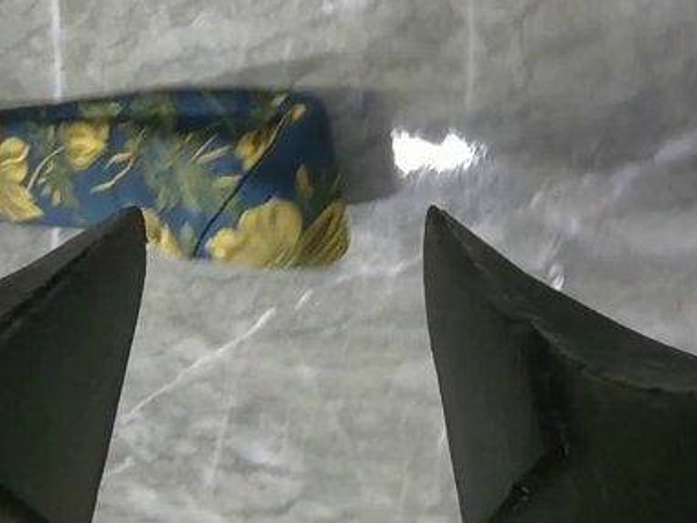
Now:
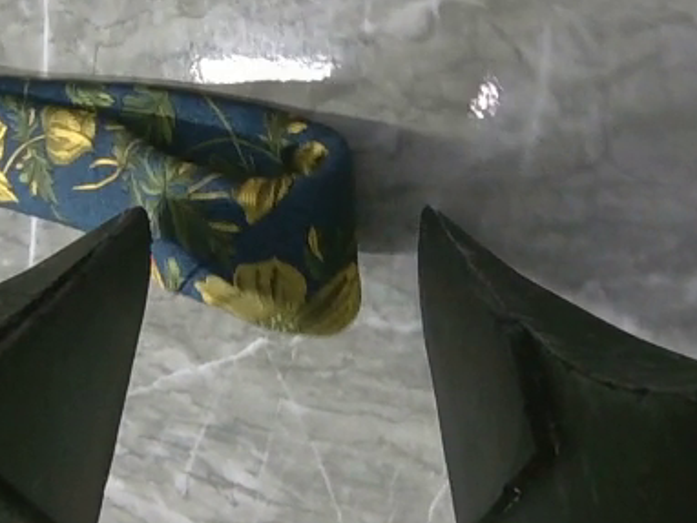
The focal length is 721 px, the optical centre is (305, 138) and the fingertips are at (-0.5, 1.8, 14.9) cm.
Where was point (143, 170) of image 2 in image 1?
[155, 149]
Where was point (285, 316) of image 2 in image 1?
[286, 254]
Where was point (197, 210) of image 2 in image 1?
[204, 171]
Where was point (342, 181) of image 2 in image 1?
[322, 127]
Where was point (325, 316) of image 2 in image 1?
[319, 249]
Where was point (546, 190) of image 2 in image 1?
[488, 119]
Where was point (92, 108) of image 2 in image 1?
[103, 116]
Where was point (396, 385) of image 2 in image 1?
[393, 327]
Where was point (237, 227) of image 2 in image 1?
[238, 176]
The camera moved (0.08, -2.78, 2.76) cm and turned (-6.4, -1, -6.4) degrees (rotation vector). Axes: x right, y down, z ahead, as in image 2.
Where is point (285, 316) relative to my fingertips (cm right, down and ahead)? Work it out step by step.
Match in image 1: (286, 254)
Lens distortion: small
Corrected for the turn = (286, 254) rotated by (6.4, 1, 6.4) degrees = (291, 171)
Disparity in y = 171 − 316 = -145 px
Pixels from centre = 171 − 138 = 33 px
Depth = (focal length × move down − pixels from centre × move ahead) / disparity = (721 × (-2.78) − 33 × 2.76) / (-145) = (-2004.38 − 91.08) / (-145) = -2095.46 / (-145) = 14.5 cm
Right of the camera = (x − centre x) × depth / focal length = (285 − 305) × 14.5 / 721 = -0.4 cm
Down from the camera = (y − centre y) × depth / focal length = (316 − 138) × 14.5 / 721 = 3.6 cm
Offset = (right, down, depth) − fingertips = (-0.4, 3.6, 14.5) − (-0.5, 1.8, 14.9) = (0.1, 1.8, -0.4) cm
Between the fingers? yes
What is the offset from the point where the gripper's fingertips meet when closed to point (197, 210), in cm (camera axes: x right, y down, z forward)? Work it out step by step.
Match in image 1: (204, 171)
Lens distortion: small
Corrected for the turn = (204, 171) rotated by (6.4, 1, 6.4) degrees = (218, 80)
Disparity in y = 80 − 210 = -130 px
Pixels from centre = 80 − 138 = -58 px
Depth = (focal length × move down − pixels from centre × move ahead) / disparity = (721 × (-2.78) − (-58) × 2.76) / (-130) = (-2004.38 − (-160.08)) / (-130) = -1844.3 / (-130) = 14.2 cm
Right of the camera = (x − centre x) × depth / focal length = (197 − 305) × 14.2 / 721 = -2.1 cm
Down from the camera = (y − centre y) × depth / focal length = (210 − 138) × 14.2 / 721 = 1.4 cm
Offset = (right, down, depth) − fingertips = (-2.1, 1.4, 14.2) − (-0.5, 1.8, 14.9) = (-1.6, -0.4, -0.7) cm
Between the fingers? yes
